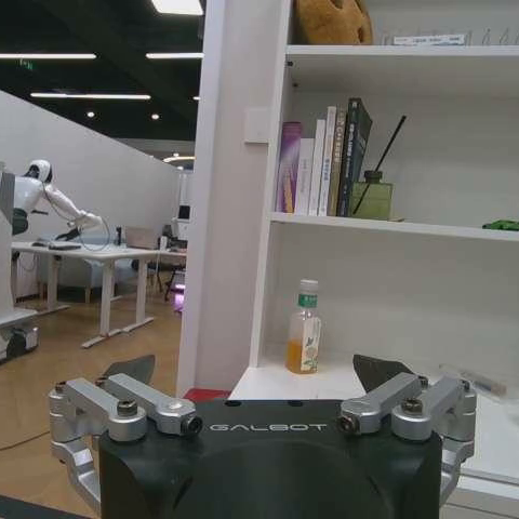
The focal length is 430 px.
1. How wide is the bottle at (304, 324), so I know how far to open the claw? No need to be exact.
~6 centimeters
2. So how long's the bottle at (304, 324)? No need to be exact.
~20 centimeters
